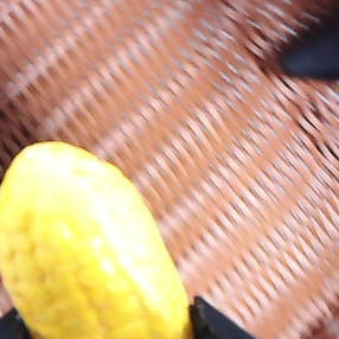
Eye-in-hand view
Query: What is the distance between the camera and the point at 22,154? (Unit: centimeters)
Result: 12.7 cm
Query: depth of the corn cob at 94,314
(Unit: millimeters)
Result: 123 mm
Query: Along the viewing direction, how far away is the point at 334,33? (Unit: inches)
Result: 9.6 in
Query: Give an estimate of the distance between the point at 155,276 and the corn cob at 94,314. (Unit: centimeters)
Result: 1.7 cm
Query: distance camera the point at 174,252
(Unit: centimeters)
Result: 25.2 cm
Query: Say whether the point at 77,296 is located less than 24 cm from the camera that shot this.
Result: yes
